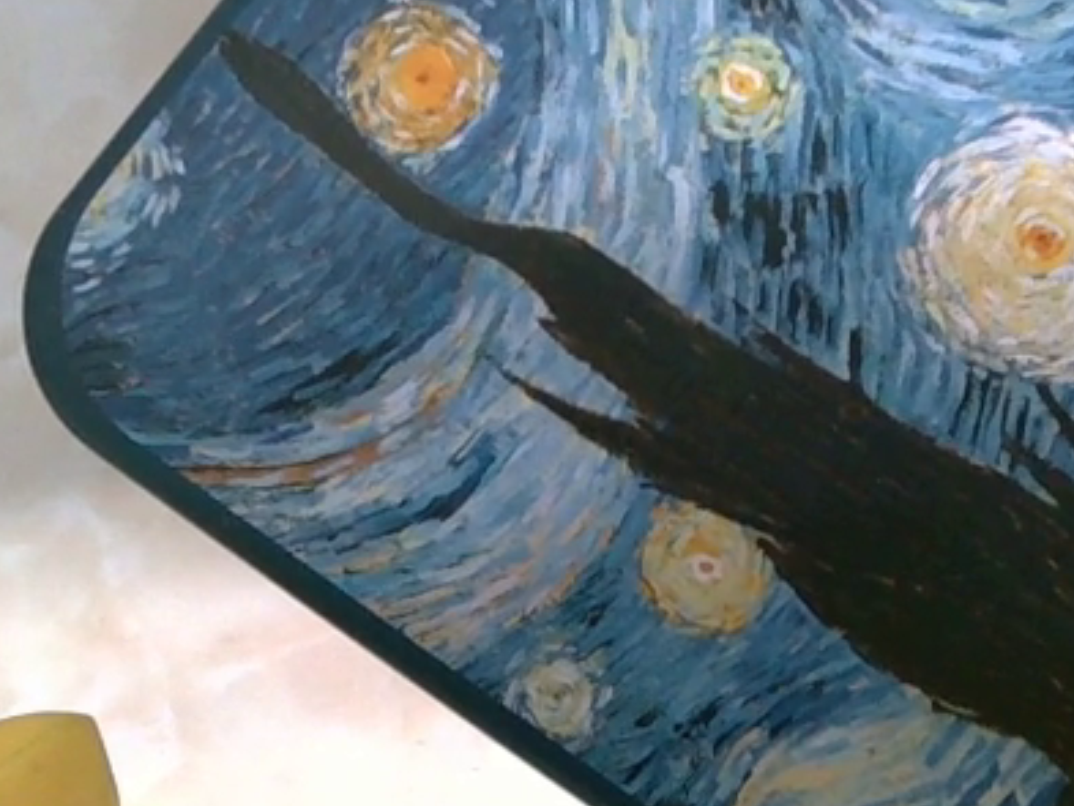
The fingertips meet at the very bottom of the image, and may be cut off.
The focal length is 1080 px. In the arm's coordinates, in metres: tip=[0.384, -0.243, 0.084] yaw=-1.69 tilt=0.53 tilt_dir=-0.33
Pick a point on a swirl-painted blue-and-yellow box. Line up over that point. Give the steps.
Swirl-painted blue-and-yellow box: pixel (873, 269)
Spot straight below the gripper: (644, 778)
Gap right in the image ≈ 0.018 m
Gap up in the image ≈ 0.043 m
Image right, in the arm's axes = (cos(yaw), sin(yaw)) = (cos(-1.69), sin(-1.69)) = (-0.119, -0.993)
Image up, in the arm's axes = (-sin(yaw), cos(yaw)) = (0.993, -0.119)
Move = gap right * image right + gap up * image up = 0.018 * (-0.119, -0.993) + 0.043 * (0.993, -0.119) = (0.041, -0.023) m
Goal = tip + move = (0.384, -0.243) + (0.041, -0.023) = (0.425, -0.266) m
Distance to move = sqrt(0.041^2 + (-0.023)^2) = 0.047 m
Lined up to begin with (within 0.02 m)? 0.047 >= 0.02, so no
